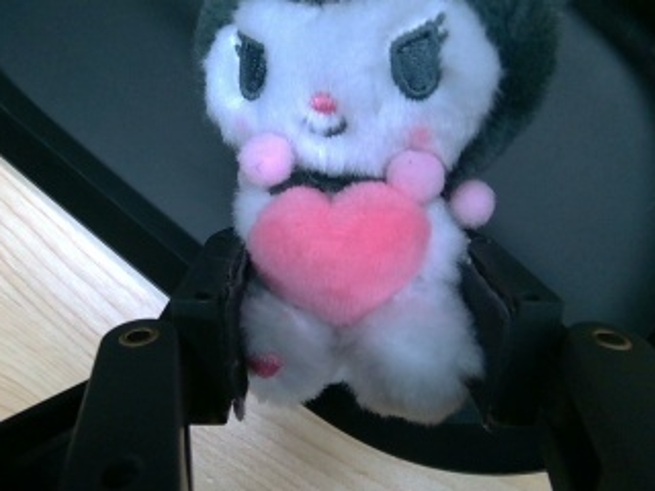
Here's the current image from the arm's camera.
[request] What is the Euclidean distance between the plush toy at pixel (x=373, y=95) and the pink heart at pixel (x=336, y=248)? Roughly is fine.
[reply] 2 cm
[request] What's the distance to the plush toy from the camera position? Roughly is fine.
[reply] 6 cm
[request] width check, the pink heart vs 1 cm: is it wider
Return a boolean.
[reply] True
